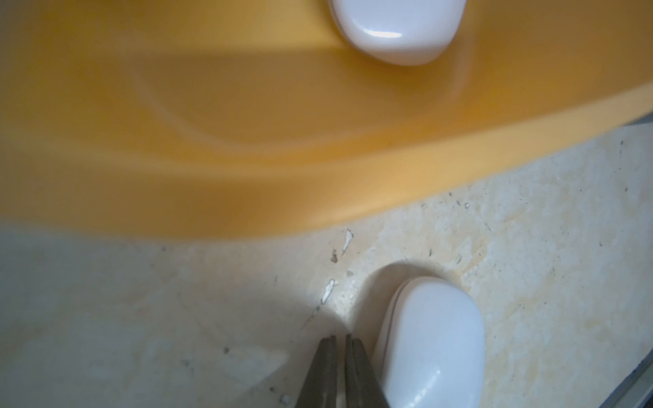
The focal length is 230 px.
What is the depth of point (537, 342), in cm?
15.5
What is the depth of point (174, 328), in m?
0.07
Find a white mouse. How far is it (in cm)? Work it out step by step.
Pixel: (404, 31)
Edge pixels: (341, 32), (455, 32)
Size in the image = 455 − 341 = 114 px
Physical size ≈ 3.9 cm
Distance from the camera = focal length × physical size ÷ size in the image = 230 × 3.9 ÷ 114 = 7.9 cm
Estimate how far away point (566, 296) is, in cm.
16.5
